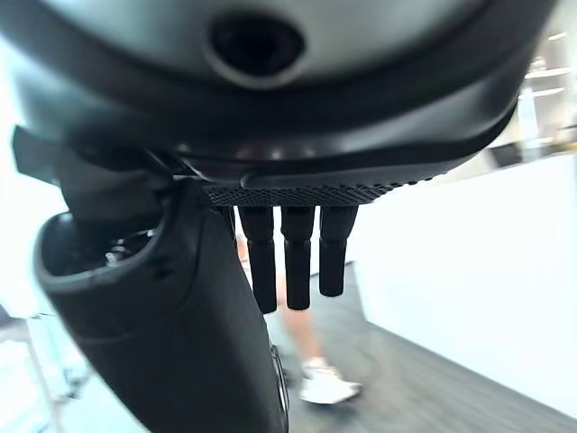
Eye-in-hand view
- Give me the range from the camera to the point at (258,96).
- 51 mm.
- Give me the range from the camera to the point at (191,395).
- 63 mm.
- Give me the range from the camera to the point at (208,308).
- 61 mm.
- Give me the range from the camera to the point at (381,171).
- 66 mm.
